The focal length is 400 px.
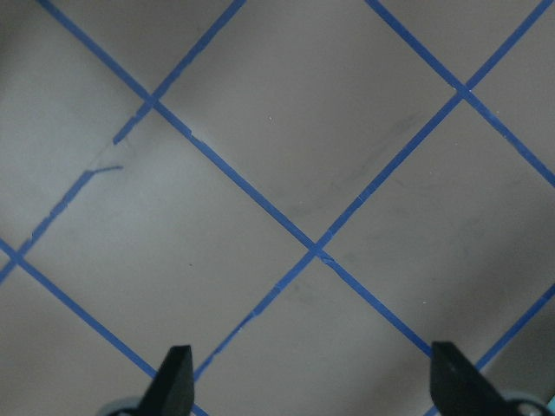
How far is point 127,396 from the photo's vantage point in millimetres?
481

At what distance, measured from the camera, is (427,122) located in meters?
0.45

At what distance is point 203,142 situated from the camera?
1.478 feet

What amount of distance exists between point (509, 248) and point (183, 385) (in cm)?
44.0

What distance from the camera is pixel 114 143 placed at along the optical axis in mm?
451

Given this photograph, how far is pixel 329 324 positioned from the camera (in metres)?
0.47

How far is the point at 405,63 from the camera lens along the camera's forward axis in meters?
0.44

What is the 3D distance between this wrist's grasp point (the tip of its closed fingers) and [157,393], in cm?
6.6

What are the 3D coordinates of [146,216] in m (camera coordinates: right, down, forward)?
(-0.156, 0.013, 0.460)

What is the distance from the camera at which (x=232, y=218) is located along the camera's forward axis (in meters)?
0.46

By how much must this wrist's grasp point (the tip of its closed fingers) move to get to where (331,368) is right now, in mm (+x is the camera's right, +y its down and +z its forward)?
(47, 135, 317)

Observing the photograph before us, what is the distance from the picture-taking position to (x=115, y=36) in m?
0.44

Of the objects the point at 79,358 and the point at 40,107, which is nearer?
the point at 40,107

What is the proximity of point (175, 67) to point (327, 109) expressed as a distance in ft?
0.57

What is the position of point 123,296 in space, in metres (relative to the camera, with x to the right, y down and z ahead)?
(-0.187, 0.107, 0.470)

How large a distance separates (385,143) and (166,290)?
30.4 cm

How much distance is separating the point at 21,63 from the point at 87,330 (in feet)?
1.03

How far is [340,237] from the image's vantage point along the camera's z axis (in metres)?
0.46

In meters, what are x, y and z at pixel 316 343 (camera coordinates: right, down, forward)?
(0.039, 0.164, 0.474)

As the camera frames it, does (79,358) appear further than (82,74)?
Yes

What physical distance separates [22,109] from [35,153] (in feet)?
0.17

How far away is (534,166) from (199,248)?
39.2cm

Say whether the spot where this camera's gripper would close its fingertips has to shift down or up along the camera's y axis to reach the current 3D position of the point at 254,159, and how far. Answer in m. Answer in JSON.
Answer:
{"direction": "up", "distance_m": 0.112}

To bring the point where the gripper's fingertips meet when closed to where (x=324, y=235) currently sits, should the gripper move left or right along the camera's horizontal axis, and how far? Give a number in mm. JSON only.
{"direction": "right", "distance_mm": 37}
